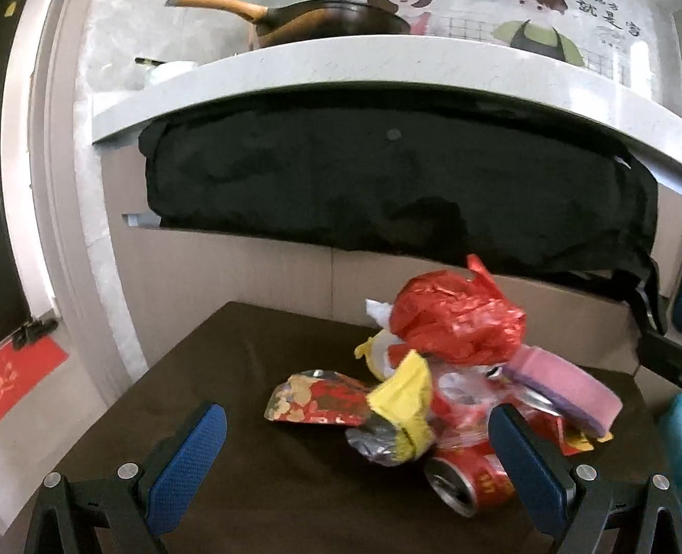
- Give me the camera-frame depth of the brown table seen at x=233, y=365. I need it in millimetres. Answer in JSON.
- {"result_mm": 308}
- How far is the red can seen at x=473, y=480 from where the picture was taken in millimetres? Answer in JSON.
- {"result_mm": 141}
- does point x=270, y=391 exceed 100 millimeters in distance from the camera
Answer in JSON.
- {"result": true}
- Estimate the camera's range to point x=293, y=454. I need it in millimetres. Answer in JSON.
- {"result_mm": 213}
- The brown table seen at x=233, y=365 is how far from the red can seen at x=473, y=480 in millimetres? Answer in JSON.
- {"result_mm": 255}
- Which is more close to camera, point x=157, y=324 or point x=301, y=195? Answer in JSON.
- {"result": "point x=301, y=195"}
